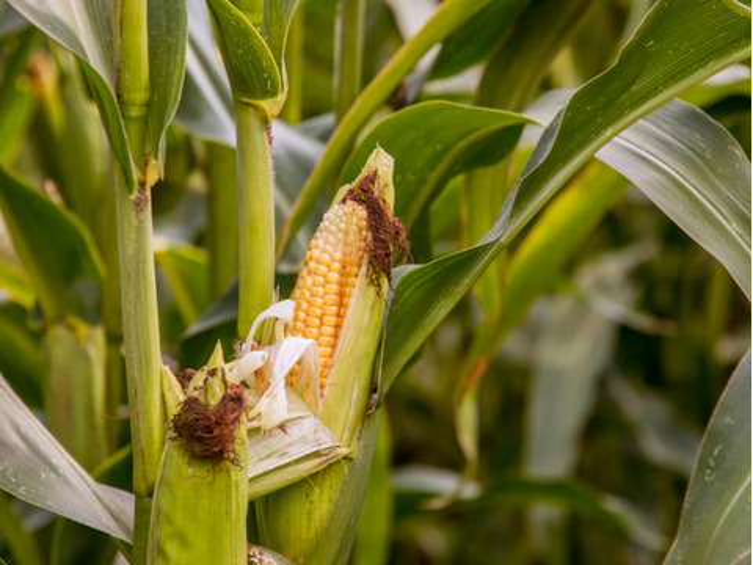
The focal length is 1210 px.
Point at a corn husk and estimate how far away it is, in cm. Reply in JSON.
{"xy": [291, 449], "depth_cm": 68.0}
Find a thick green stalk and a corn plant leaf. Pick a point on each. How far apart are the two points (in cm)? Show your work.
Thick green stalk: at (254, 214), depth: about 70.4 cm
Corn plant leaf: at (568, 501), depth: about 126.0 cm
Gap in the image plane: about 38.1 cm
Depth gap = 126.0 - 70.4 = 55.6 cm
Distance = sqrt(gap in the image plane^2 + depth gap^2) = sqrt(38.1^2 + 55.6^2) = 67.4 cm
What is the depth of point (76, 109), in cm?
110.3
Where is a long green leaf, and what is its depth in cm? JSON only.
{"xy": [441, 151], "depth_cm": 83.6}
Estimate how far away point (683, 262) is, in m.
1.69
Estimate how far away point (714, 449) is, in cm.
68.2
